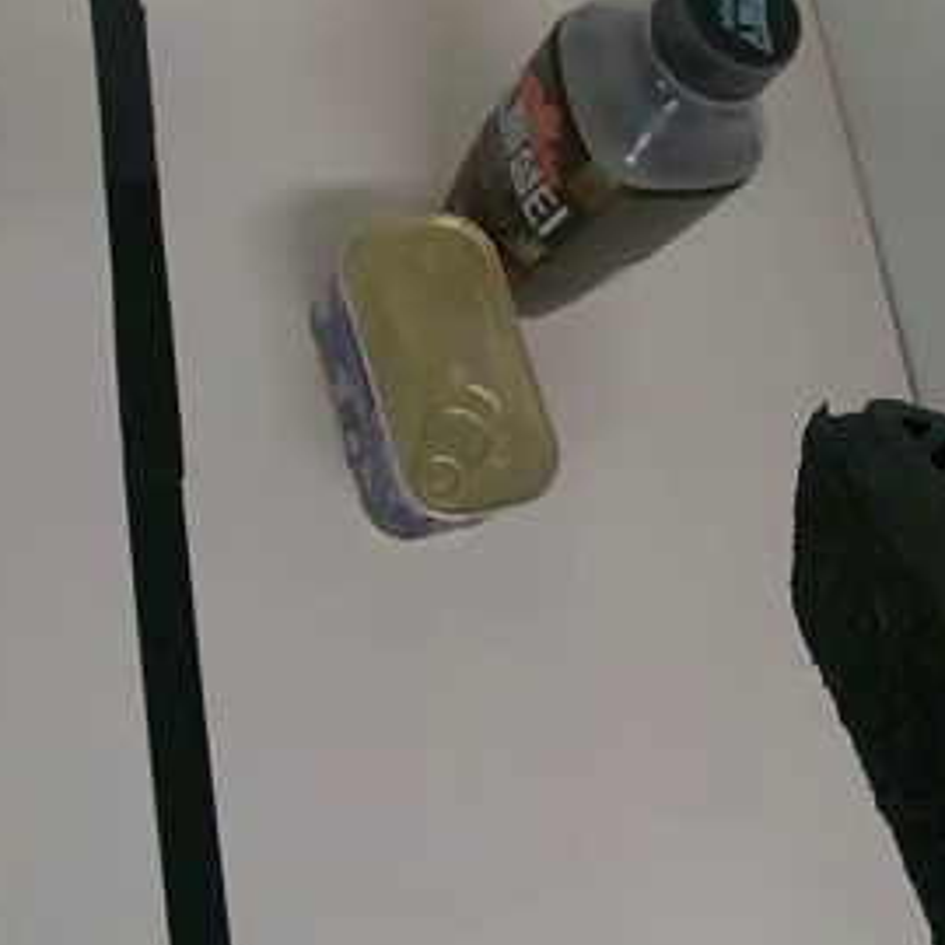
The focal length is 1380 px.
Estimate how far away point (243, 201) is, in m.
0.492
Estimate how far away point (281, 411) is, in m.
0.469
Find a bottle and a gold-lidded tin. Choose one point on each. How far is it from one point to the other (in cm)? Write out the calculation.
Bottle: at (624, 131), depth ≈ 39.8 cm
Gold-lidded tin: at (446, 428), depth ≈ 43.6 cm
Difference in the image plane ≈ 10.2 cm
Depth difference = 43.6 - 39.8 = 3.8 cm
Total distance = √(difference in the image plane² + depth difference²) = √(10.2² + 3.8²) = 10.9 cm
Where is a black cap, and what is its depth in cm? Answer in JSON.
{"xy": [726, 15], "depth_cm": 37.5}
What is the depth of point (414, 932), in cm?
42.5
